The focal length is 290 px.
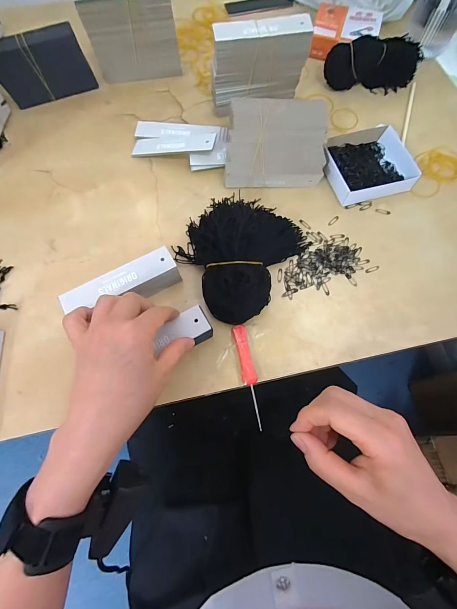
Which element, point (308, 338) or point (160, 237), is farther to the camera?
point (160, 237)

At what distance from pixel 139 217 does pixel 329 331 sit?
28.6 cm

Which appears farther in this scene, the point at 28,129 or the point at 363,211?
the point at 28,129

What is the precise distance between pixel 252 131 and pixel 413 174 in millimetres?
226

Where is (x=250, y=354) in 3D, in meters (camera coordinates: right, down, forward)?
(0.024, 0.055, 0.319)

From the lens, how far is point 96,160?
0.43m

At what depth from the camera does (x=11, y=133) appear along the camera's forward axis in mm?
444

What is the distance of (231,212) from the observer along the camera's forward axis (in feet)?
1.17

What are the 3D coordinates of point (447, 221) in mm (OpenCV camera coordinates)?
(297, -113, 396)

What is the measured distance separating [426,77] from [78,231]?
2.019 feet

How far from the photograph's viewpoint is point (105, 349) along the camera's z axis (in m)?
0.22

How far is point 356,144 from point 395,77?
168 millimetres

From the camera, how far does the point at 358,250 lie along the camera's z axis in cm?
37.3

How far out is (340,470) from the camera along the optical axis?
0.23 meters

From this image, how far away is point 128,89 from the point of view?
0.48 m

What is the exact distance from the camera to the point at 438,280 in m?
0.36

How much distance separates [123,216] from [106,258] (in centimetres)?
6.7

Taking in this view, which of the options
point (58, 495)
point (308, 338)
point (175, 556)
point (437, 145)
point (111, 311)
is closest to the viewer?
point (58, 495)

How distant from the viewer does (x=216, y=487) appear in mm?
412

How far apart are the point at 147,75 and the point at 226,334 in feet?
1.51

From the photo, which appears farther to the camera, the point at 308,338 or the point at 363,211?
the point at 363,211

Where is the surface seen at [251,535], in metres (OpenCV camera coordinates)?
(0.028, 0.287, 0.361)

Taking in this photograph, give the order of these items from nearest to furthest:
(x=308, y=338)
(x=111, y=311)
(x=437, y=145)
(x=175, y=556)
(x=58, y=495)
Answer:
1. (x=58, y=495)
2. (x=111, y=311)
3. (x=308, y=338)
4. (x=175, y=556)
5. (x=437, y=145)
